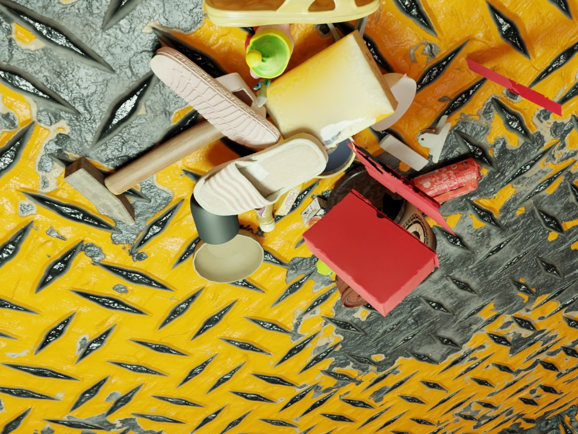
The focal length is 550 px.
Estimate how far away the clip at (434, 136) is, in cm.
114.8
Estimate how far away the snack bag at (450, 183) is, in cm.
121.7
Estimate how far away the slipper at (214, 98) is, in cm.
92.0
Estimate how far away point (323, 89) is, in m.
0.889
